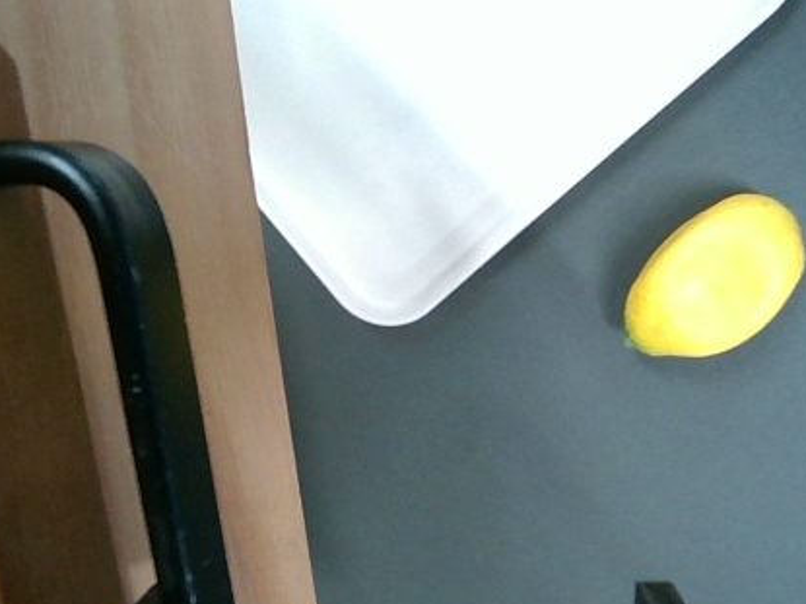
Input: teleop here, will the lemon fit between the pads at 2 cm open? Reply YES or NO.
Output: NO
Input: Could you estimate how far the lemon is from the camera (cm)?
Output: Maybe 31 cm.
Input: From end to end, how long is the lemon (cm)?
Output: Maybe 8 cm.
